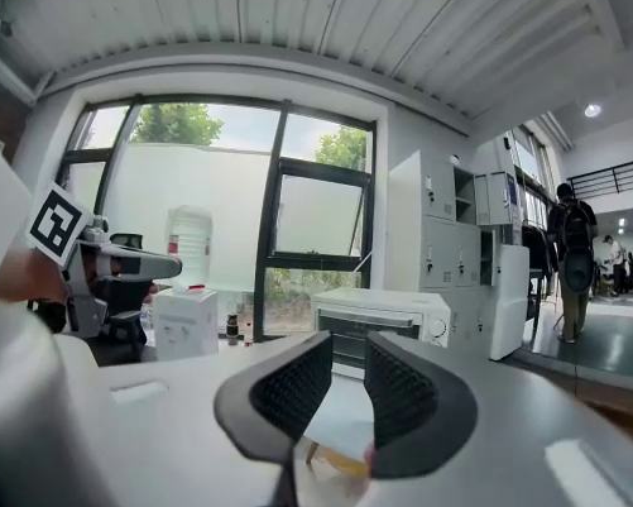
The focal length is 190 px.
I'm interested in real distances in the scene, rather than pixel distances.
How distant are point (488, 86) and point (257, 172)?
239.6cm

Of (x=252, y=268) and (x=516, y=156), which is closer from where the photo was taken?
(x=252, y=268)

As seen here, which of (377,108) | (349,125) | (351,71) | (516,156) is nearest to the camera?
(351,71)

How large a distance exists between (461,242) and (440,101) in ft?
5.412

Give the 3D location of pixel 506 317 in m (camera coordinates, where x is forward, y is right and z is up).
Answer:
(1.067, 1.500, -0.560)

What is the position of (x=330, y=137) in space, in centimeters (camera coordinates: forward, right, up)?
(169.7, 11.0, 114.3)

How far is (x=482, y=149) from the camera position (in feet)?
5.476

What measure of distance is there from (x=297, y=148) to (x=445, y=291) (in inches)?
66.44

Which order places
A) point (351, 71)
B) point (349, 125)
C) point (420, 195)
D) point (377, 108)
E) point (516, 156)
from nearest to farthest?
point (420, 195), point (351, 71), point (377, 108), point (349, 125), point (516, 156)

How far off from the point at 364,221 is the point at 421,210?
0.689 meters

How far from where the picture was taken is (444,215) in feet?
3.377

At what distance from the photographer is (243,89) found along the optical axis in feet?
4.602

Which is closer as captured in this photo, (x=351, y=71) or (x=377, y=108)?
(x=351, y=71)

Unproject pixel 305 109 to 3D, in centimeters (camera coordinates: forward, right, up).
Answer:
(160.6, -15.3, 140.1)

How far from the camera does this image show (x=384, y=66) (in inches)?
47.84

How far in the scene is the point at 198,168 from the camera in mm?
1512

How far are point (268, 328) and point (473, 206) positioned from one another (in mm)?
1928

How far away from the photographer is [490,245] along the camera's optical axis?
104.0 centimetres

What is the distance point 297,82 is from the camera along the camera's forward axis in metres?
1.305

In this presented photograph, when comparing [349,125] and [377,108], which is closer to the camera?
[377,108]

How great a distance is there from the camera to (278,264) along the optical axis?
1548 millimetres

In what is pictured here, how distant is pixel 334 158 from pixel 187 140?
4.633 feet

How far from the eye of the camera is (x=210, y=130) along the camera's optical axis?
1.521 meters
